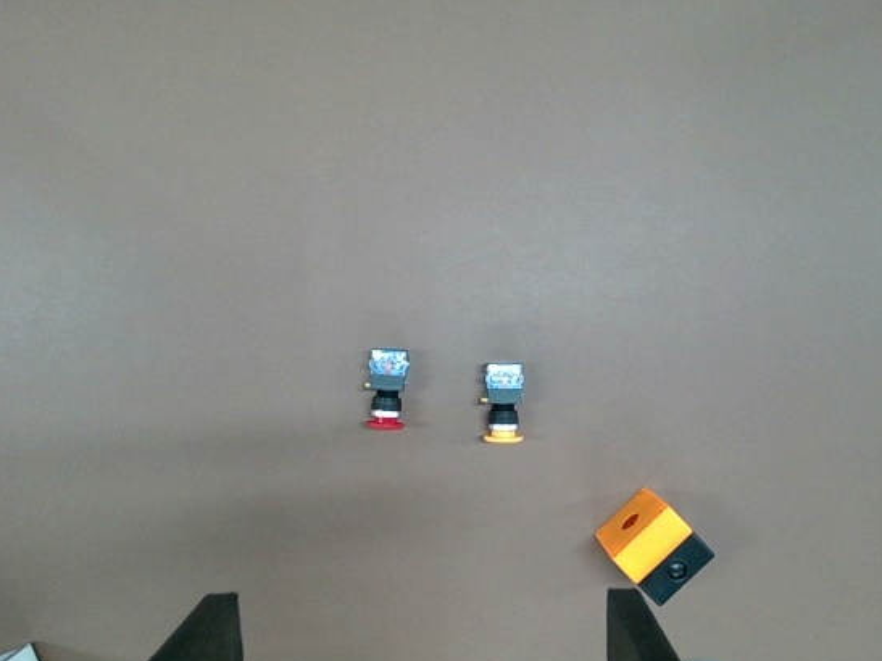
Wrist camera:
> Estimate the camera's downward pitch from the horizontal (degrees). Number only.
89
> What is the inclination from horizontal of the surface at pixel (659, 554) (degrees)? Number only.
1
